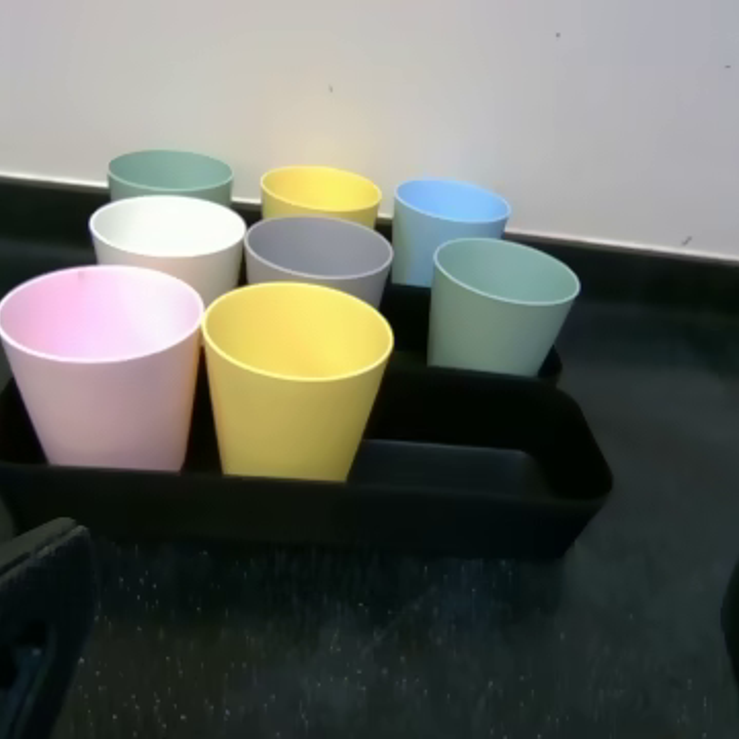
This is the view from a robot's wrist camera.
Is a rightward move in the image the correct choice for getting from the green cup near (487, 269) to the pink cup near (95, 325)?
No.
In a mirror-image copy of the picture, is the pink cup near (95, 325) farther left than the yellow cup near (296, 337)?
No.
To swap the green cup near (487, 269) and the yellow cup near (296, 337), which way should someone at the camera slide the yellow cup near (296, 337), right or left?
Right.
